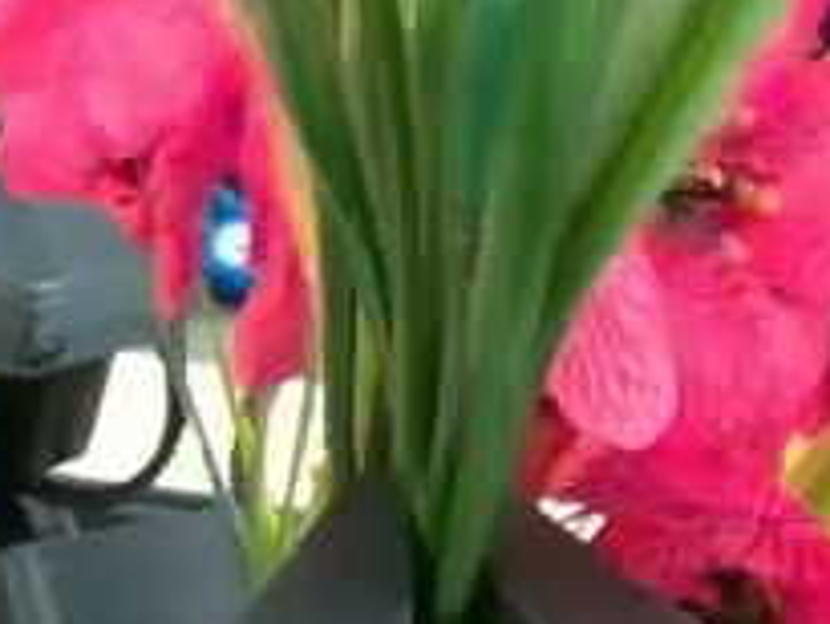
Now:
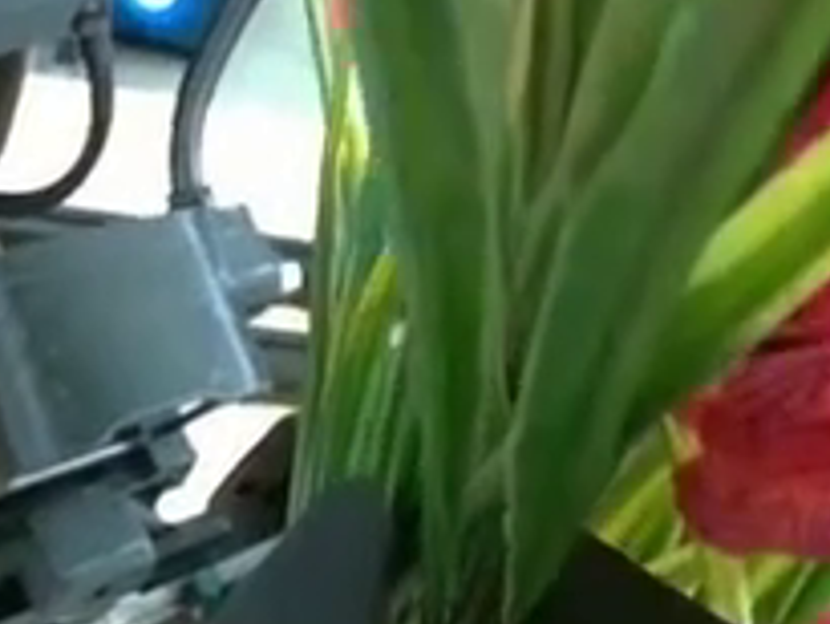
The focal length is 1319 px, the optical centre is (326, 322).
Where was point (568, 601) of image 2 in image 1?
on the gripper
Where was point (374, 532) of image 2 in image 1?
on the gripper
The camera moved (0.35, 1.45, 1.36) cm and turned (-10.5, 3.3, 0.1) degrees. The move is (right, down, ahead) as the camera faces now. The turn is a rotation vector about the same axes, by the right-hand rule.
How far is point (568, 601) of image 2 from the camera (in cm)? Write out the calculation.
Match in image 1: it moves with the camera, so can't triangulate
Depth by eye ≈ 8.2 cm
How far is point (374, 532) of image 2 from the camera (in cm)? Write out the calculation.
Match in image 1: it moves with the camera, so can't triangulate
Depth by eye ≈ 9.3 cm
